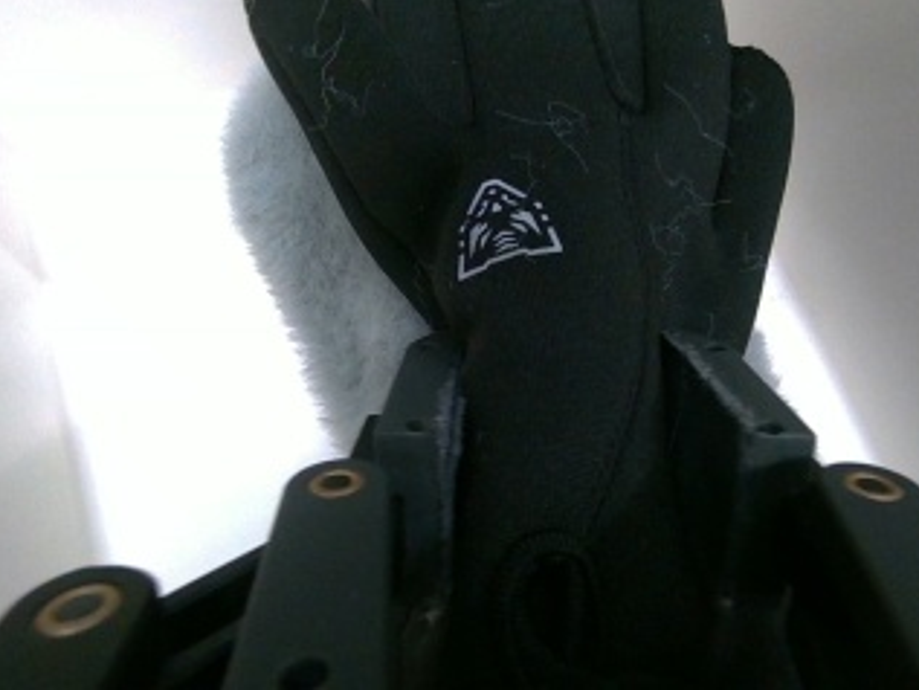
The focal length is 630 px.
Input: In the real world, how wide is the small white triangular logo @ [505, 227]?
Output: 15 mm
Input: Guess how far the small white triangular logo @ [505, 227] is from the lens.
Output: 104 mm
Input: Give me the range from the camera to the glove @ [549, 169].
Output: 109 mm
